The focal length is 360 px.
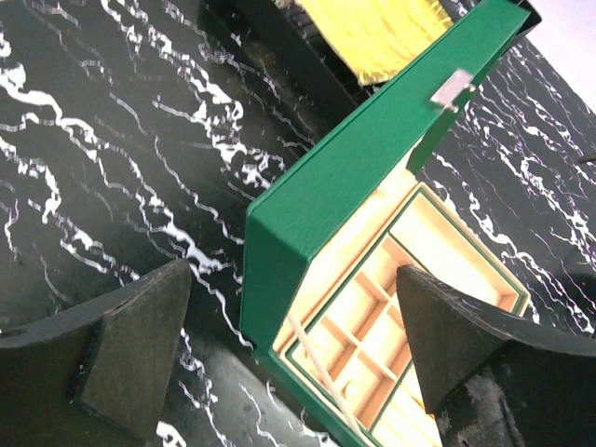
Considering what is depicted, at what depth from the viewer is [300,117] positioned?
0.42 m

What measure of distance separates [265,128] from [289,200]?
0.947 feet

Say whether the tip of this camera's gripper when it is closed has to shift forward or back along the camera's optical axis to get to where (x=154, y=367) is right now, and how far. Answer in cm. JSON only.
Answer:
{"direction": "back", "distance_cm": 3.8}

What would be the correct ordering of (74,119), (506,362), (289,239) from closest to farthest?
(506,362), (289,239), (74,119)

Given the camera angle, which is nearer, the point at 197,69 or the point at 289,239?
the point at 289,239

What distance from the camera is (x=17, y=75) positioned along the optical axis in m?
0.32

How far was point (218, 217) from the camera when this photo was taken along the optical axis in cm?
34.6

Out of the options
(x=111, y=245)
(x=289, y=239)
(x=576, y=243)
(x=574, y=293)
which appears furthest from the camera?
(x=576, y=243)

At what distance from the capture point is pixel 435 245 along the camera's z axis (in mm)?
375

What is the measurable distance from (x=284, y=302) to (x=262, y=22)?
34.7cm

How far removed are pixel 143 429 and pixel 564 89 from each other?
0.81m

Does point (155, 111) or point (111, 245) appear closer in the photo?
point (111, 245)

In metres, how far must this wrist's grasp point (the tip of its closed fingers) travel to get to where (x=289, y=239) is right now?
0.03

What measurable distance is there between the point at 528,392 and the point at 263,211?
8.7 cm

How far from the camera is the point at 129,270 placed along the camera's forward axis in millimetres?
305

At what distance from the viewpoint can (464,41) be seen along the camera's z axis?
0.20m

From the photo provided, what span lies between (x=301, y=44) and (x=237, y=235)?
204 millimetres

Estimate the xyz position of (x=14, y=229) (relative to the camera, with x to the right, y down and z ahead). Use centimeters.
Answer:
(-22.6, 0.2, 28.5)

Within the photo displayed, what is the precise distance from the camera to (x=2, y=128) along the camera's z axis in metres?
0.30

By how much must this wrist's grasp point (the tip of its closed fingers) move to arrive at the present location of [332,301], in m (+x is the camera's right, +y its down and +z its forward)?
(0.029, 0.041, 0.147)

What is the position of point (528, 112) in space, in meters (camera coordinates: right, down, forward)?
(0.370, -0.185, 0.580)

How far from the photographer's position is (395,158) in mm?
147

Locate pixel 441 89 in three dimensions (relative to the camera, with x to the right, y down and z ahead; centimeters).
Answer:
(6.6, -6.3, 16.7)

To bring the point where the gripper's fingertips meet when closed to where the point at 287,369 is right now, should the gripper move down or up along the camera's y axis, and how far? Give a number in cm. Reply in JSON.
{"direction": "down", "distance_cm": 8.6}

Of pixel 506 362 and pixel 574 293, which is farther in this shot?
pixel 574 293

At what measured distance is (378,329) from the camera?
0.32 metres

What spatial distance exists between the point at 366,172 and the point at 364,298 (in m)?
0.21
